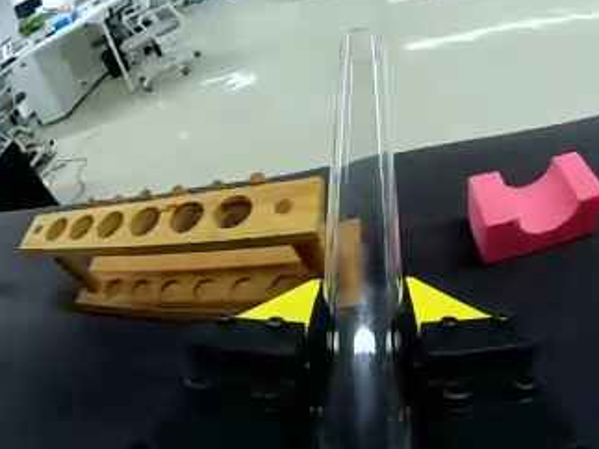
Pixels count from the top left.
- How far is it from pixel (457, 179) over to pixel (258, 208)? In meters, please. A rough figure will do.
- I'd say 0.16 meters.
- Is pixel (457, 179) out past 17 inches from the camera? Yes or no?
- no
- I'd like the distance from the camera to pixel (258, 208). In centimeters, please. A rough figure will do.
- Its depth is about 19 centimeters.
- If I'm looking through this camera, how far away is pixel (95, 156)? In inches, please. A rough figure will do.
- Somewhere near 92 inches.
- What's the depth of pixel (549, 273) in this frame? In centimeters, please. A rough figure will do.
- Pixel (549, 273) sits about 20 centimeters away.
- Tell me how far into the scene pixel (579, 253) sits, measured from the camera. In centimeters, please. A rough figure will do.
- The depth is 20 centimeters.
